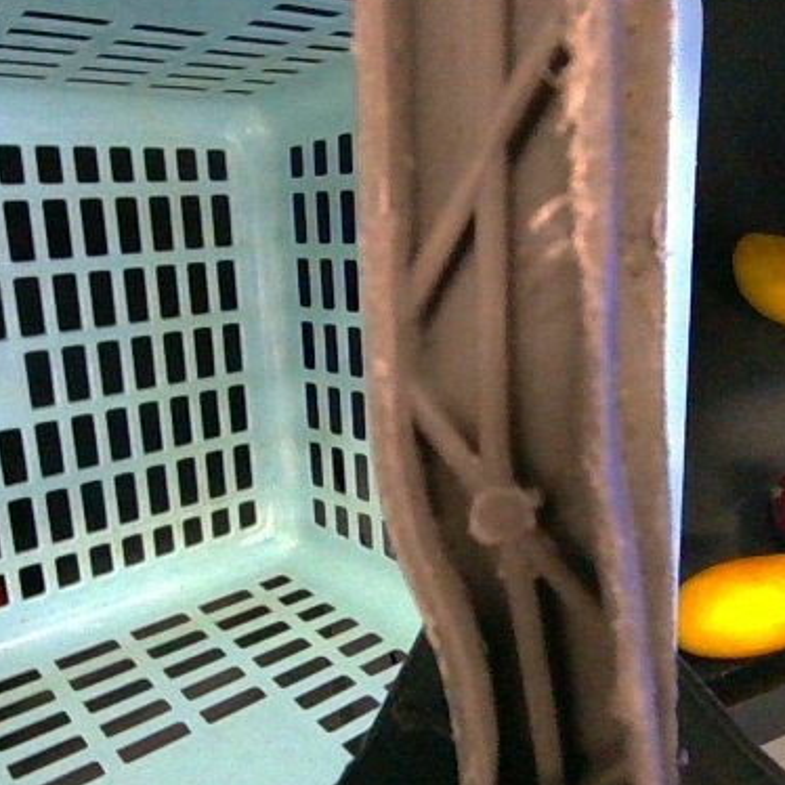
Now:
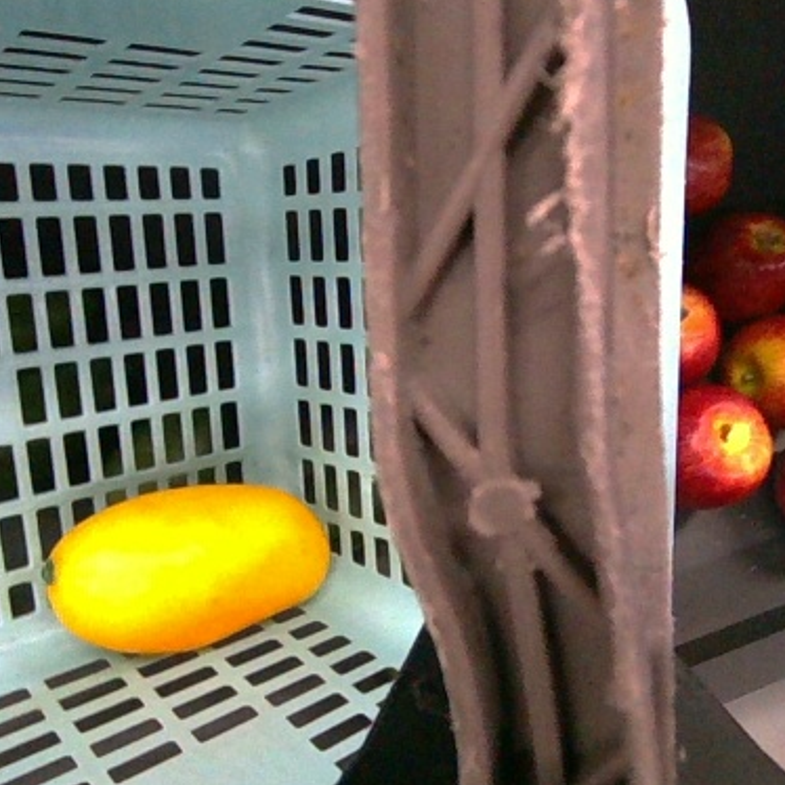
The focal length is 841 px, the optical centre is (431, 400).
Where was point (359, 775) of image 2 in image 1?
on the gripper
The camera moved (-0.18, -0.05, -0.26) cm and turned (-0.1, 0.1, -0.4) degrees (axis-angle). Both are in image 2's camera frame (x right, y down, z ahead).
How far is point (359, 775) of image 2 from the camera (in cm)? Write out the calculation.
Match in image 1: it moves with the camera, so can't triangulate
Depth by eye ≈ 6.8 cm
